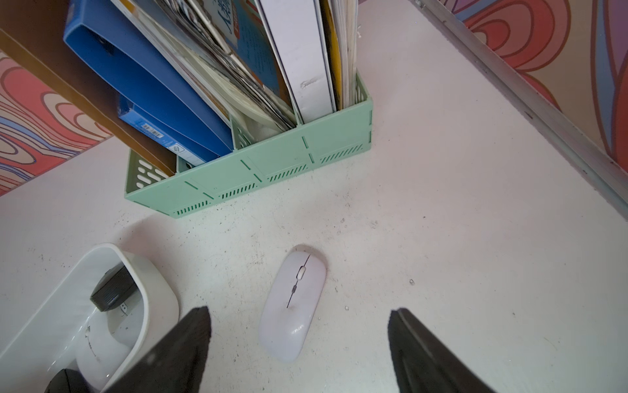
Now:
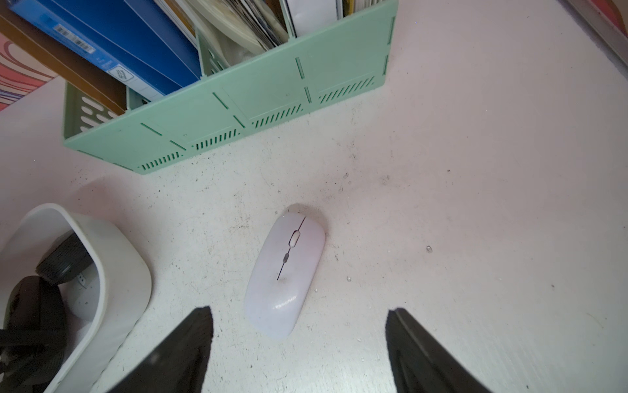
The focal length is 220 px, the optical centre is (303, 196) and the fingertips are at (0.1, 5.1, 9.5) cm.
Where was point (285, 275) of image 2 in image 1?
[293, 303]
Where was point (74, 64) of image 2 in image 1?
[145, 143]
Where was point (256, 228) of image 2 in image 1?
[269, 264]
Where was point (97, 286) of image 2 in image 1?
[140, 313]
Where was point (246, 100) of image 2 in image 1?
[264, 163]
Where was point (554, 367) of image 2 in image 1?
[520, 385]
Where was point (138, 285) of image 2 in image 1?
[170, 313]
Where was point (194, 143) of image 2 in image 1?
[220, 194]
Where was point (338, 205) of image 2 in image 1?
[336, 245]
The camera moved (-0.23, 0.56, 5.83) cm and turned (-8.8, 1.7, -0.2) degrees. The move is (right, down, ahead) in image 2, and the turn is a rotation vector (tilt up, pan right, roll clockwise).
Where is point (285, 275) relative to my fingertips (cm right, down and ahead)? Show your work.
In image 1: (293, 303)
Lens distortion: small, but non-square pixels can throw off triangulation
Depth by eye: about 20.4 cm
Right of the camera: about -1.7 cm
Down from the camera: about 6.8 cm
Offset = (right, down, depth) - fingertips = (-1.7, 6.8, 20.4) - (0.1, 5.1, 9.5) = (-1.8, 1.7, 10.9) cm
Is that point where the fingertips would close? no
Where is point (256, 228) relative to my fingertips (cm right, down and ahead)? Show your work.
In image 1: (269, 264)
Lens distortion: small
Corrected for the turn = (269, 264) rotated by (8.8, -1.7, 0.2) degrees = (263, 229)
Parallax in x = 263 - 256 = 7 px, too small to triangulate
Depth by eye: about 24.8 cm
Right of the camera: about -5.3 cm
Down from the camera: about 3.3 cm
Offset = (right, down, depth) - fingertips = (-5.3, 3.3, 24.8) - (0.1, 5.1, 9.5) = (-5.4, -1.8, 15.3) cm
Is that point where the fingertips would close? no
